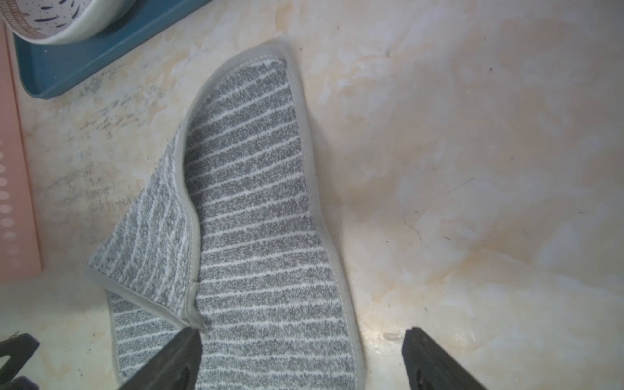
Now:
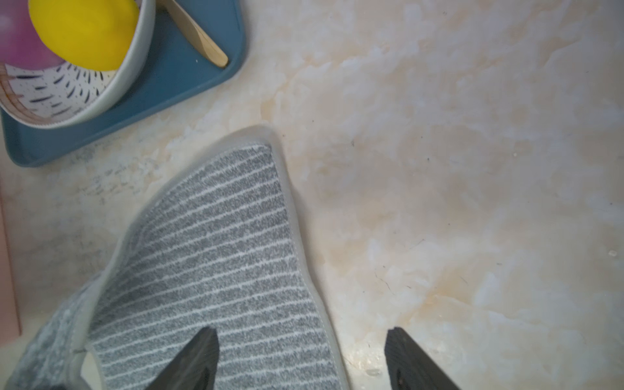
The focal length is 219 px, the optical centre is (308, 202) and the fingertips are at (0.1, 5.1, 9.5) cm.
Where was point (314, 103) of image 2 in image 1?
[340, 5]
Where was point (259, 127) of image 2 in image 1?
[272, 41]
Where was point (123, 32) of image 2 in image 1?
out of view
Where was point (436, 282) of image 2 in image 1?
[485, 234]
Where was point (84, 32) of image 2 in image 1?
out of view
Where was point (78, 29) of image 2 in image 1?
out of view
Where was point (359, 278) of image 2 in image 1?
[383, 225]
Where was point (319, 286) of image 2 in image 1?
[334, 232]
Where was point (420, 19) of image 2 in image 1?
out of view
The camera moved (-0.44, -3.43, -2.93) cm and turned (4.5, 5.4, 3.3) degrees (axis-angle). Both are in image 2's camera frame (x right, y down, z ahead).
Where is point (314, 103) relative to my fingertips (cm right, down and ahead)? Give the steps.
Match in image 1: (340, 5)
Lens distortion: small
Corrected for the turn = (340, 5) rotated by (-4.5, -5.4, -3.3) degrees = (308, 34)
Parallax in y = 34 - 103 = -69 px
Pixels from centre = 34 - 202 = -168 px
Depth = (focal length * move down - pixels from centre * move ahead) / parallax = (219 * (-3.43) - (-168) * (-2.93)) / (-69) = (-751.17 - 492.24) / (-69) = -1243.41 / (-69) = 18.0 cm
Right of the camera ≈ 0.5 cm
Down from the camera ≈ -7.6 cm
Offset = (right, down, depth) - fingertips = (0.5, -7.6, 18.0) - (0.1, 5.1, 9.5) = (0.4, -12.7, 8.5) cm
Between the fingers? no
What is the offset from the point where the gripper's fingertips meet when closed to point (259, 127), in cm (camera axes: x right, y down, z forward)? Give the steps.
Match in image 1: (272, 41)
Lens distortion: small
Corrected for the turn = (272, 41) rotated by (-4.5, -5.4, -3.3) degrees = (244, 66)
Parallax in y = 66 - 127 = -61 px
Pixels from centre = 66 - 202 = -136 px
Depth = (focal length * move down - pixels from centre * move ahead) / parallax = (219 * (-3.43) - (-136) * (-2.93)) / (-61) = (-751.17 - 398.48) / (-61) = -1149.65 / (-61) = 18.8 cm
Right of the camera ≈ -4.3 cm
Down from the camera ≈ -6.0 cm
Offset = (right, down, depth) - fingertips = (-4.3, -6.0, 18.8) - (0.1, 5.1, 9.5) = (-4.4, -11.1, 9.3) cm
Between the fingers? no
